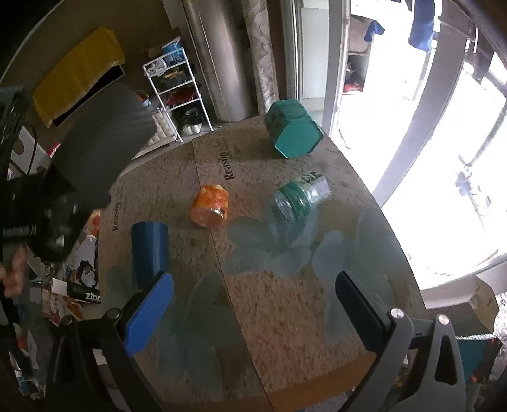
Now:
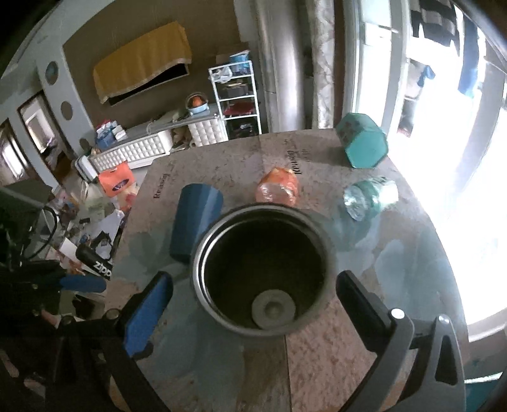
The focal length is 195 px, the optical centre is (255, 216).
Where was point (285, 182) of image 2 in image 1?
[213, 203]
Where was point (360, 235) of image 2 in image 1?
[296, 233]
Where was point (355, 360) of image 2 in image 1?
[305, 346]
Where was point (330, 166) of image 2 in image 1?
[262, 162]
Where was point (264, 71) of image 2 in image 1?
[199, 53]
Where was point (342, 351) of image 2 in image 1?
[292, 340]
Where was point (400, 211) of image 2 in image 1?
[338, 198]
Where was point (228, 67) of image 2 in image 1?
[162, 59]
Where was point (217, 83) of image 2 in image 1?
[154, 77]
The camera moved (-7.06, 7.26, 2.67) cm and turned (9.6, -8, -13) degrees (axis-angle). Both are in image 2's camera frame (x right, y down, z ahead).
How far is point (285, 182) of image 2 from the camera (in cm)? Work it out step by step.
In image 1: (213, 203)
Lens distortion: small
With the camera's turn undone = (213, 203) rotated by (-9.6, 8, 13) degrees = (241, 230)
Parallax in y = 230 − 182 = 48 px
Pixels from centre = 230 − 216 = 14 px
Depth = (focal length × move down − pixels from centre × move ahead) / parallax = (195 × 7.26 − 14 × 2.67) / 48 = (1415.7 − 37.38) / 48 = 1378.32 / 48 = 28.7 cm
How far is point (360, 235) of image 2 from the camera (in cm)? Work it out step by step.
In image 1: (296, 233)
Lens distortion: too large to triangulate
Depth ≈ 28.2 cm
